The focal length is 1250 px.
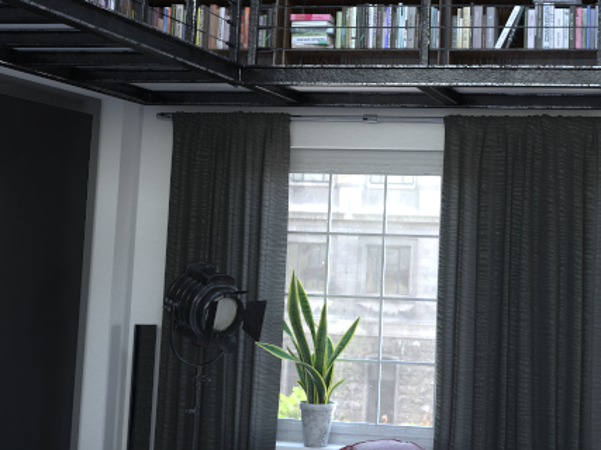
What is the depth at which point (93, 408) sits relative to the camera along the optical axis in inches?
275

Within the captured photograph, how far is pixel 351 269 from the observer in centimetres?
698

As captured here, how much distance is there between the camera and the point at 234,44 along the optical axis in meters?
5.99

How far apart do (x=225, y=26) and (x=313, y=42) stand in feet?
1.66

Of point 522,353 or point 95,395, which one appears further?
point 95,395

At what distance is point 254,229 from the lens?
6.86m

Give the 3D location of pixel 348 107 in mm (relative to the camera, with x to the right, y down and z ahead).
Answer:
(260, -644, 6860)

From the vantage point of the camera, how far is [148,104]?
7.18 metres

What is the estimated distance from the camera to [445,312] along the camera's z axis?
6577 millimetres

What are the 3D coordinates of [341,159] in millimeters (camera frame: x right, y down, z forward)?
(227, -365, 6995)

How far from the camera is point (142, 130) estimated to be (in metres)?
7.23

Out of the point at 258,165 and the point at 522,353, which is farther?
the point at 258,165

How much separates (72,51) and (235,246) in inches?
64.1

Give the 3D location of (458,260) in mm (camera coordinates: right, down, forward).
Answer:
(824, 190, 6544)

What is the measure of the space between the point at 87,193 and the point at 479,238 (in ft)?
6.93

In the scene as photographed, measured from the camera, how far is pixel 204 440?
22.9ft

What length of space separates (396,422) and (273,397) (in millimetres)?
672

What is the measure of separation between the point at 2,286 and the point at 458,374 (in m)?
2.28

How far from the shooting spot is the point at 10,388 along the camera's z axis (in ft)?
20.7

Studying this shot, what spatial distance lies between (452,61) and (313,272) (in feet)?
4.72
